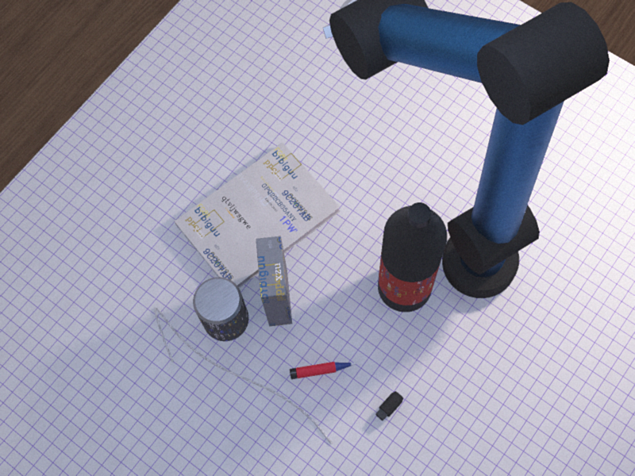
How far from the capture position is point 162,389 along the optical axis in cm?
141.2

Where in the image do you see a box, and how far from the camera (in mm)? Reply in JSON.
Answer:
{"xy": [274, 281], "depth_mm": 1303}

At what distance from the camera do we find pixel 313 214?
1.490 meters

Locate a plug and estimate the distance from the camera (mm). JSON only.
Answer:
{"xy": [390, 405], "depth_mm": 1373}

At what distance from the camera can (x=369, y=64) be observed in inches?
43.39

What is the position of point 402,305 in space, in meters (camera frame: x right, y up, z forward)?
(0.133, -0.106, 1.415)

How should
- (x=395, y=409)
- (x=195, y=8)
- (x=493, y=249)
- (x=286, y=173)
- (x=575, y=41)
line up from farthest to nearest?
1. (x=195, y=8)
2. (x=286, y=173)
3. (x=395, y=409)
4. (x=493, y=249)
5. (x=575, y=41)

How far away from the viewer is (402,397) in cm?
138.1

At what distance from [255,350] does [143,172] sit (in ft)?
1.221

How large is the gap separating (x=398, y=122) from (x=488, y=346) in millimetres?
419

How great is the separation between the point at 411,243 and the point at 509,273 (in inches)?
11.36

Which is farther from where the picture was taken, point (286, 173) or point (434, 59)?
point (286, 173)

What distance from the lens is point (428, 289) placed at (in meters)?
1.367

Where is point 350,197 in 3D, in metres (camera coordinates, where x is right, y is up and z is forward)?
(0.055, 0.068, 1.520)

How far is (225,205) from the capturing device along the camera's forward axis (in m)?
1.501

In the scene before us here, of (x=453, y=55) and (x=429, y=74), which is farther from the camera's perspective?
(x=429, y=74)

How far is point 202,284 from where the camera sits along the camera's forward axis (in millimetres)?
1357

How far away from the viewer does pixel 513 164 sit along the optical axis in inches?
42.35

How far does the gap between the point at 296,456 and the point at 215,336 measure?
22.3cm
